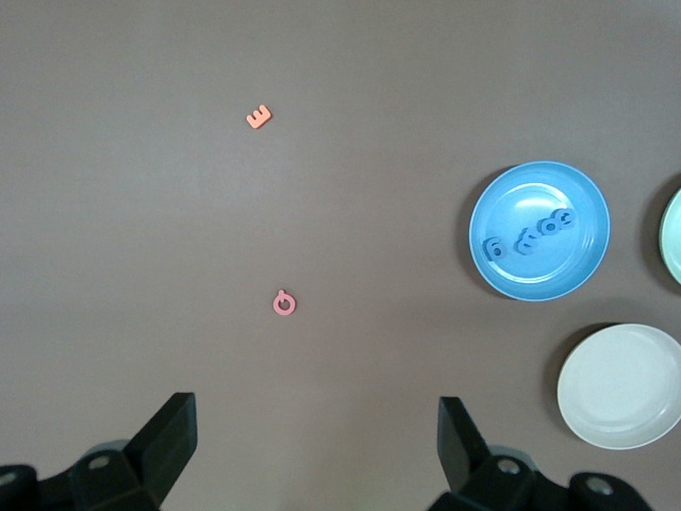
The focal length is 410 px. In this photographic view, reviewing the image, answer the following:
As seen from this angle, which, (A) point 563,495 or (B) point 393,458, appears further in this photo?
(B) point 393,458

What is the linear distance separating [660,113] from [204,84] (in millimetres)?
643

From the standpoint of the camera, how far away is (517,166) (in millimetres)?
559

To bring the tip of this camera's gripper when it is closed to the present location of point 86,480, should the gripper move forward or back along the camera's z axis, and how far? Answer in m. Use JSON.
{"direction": "back", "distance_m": 0.066}

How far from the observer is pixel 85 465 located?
0.103 meters

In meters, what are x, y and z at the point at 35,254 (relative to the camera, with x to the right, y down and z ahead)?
(-0.466, -0.007, 0.618)

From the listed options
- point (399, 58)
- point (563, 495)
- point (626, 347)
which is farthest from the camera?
point (626, 347)

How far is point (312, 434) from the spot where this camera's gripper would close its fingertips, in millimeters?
530

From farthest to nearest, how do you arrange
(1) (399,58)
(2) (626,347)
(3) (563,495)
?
(2) (626,347) > (1) (399,58) > (3) (563,495)

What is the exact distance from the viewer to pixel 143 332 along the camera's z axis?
63.1 cm

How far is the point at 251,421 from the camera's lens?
25.46 inches

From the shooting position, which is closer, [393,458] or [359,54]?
[359,54]

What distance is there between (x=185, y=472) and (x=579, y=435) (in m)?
0.617

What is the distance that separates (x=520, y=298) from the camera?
58.7cm

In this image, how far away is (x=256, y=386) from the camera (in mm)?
639

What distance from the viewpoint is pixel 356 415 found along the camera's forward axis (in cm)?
64.2

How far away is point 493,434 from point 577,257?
301 millimetres

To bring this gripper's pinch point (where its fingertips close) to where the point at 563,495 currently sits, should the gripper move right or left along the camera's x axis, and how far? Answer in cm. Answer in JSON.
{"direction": "right", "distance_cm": 6.4}

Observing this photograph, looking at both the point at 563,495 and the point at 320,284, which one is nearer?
the point at 563,495

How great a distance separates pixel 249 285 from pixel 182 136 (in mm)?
236

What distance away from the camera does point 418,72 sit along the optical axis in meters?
0.573

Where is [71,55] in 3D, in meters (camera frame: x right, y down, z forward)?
(-0.385, -0.289, 0.579)

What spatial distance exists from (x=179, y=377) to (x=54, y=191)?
33.4 cm

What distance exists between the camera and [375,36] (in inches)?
22.36

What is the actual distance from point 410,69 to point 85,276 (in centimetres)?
56.7

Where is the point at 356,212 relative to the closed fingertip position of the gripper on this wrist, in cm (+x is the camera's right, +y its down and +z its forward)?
(2.9, -13.1, 43.6)

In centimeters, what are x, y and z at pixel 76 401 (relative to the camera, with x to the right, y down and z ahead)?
(-42.5, 22.5, 64.8)
